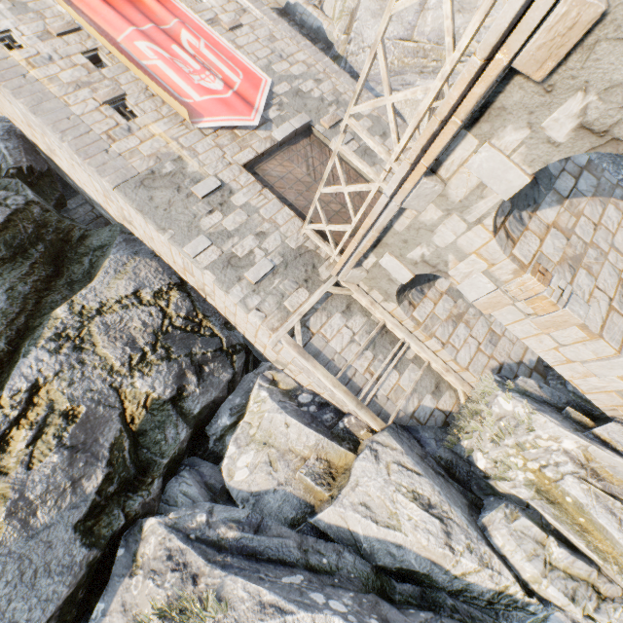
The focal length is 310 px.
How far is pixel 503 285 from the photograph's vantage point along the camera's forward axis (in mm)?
5328

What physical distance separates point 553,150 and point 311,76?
985 centimetres

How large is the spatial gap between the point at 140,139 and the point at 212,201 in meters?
2.55

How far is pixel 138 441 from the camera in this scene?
6.80 m

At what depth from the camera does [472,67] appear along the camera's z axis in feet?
11.2

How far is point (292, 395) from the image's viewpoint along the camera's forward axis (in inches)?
327

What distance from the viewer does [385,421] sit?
7203 millimetres

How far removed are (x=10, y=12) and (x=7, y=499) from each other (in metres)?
12.3

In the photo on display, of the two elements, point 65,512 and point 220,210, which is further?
point 220,210

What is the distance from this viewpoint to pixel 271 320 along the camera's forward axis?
7.39 meters

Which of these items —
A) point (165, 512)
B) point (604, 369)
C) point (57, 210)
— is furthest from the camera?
point (57, 210)

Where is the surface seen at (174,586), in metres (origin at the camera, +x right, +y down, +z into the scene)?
(-2.10, 4.22, 4.78)

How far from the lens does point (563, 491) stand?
5.28 meters

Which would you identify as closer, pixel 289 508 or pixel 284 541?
pixel 284 541

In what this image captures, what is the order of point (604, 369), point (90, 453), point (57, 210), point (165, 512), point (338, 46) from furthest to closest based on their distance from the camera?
point (338, 46), point (57, 210), point (165, 512), point (90, 453), point (604, 369)

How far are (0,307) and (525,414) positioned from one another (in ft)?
36.8

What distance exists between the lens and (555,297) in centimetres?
487

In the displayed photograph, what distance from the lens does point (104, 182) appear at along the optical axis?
24.9 ft

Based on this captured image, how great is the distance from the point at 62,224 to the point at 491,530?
12.7 metres

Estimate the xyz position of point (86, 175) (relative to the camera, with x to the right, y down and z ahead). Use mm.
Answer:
(-6008, -3620, 8305)

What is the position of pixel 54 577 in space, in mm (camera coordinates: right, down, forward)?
(-4062, 4200, 4914)

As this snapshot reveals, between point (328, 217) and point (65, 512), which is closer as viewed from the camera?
point (65, 512)

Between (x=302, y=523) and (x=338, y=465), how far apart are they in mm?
1277
